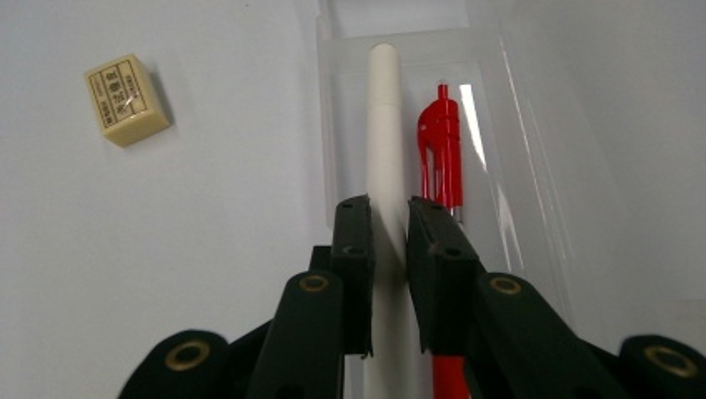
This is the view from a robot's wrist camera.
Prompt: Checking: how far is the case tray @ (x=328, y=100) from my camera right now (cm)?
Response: 15.6 centimeters

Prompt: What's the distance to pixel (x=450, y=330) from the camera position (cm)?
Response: 7.2 centimeters

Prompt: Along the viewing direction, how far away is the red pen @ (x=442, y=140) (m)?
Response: 0.136 meters

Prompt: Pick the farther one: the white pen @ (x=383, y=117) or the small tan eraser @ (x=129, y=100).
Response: the small tan eraser

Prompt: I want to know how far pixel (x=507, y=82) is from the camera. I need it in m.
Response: 0.155 meters

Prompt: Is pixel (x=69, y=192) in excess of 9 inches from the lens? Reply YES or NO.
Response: NO

